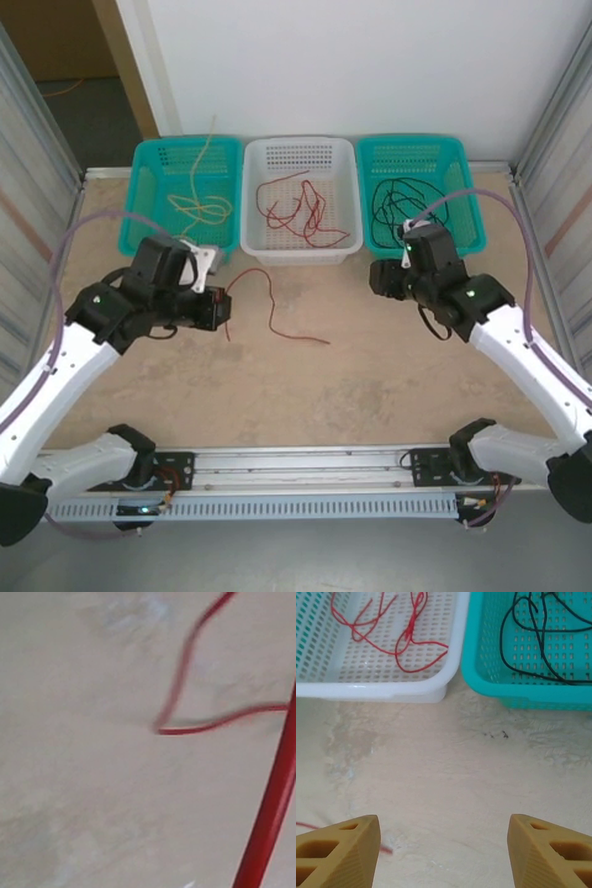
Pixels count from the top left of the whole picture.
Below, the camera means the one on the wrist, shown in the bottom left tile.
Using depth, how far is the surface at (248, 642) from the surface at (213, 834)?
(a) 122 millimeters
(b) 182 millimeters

a

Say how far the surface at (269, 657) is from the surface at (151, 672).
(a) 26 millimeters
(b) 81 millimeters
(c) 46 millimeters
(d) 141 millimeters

b

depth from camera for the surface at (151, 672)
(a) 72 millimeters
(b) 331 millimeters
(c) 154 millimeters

b

